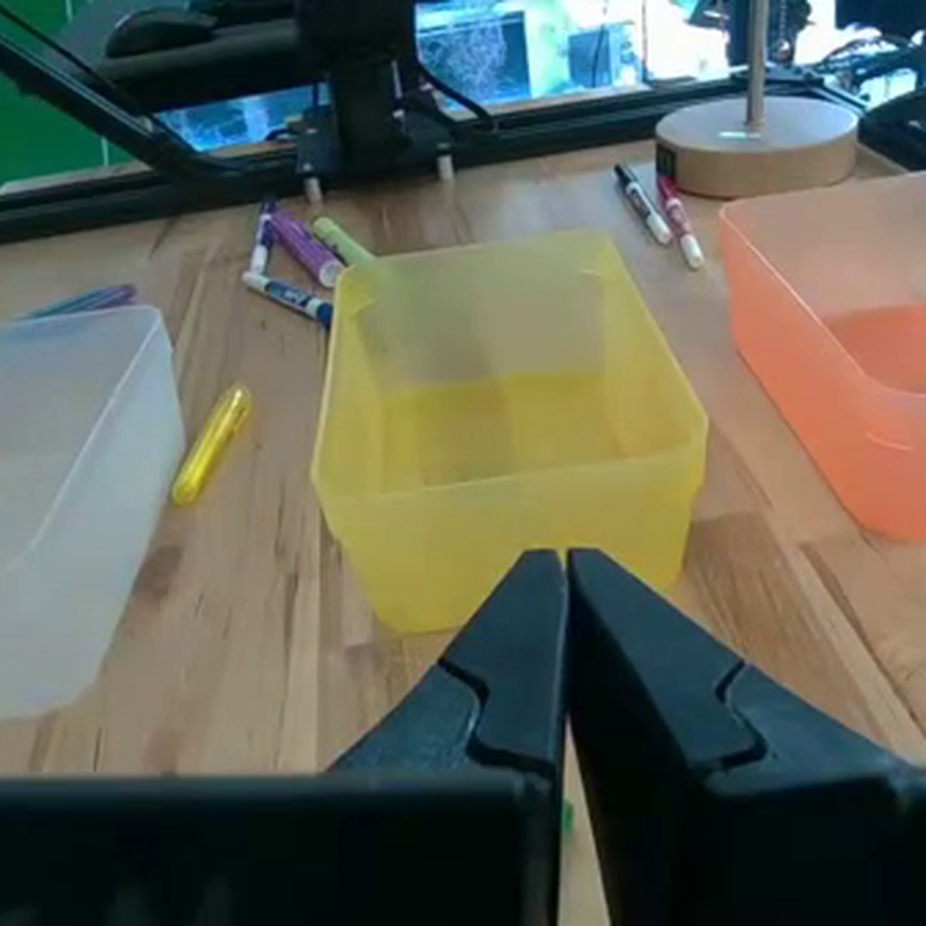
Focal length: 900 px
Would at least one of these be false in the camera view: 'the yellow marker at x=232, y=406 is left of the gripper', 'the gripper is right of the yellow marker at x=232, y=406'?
No
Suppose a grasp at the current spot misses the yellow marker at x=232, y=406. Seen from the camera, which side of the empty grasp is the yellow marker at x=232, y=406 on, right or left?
Left
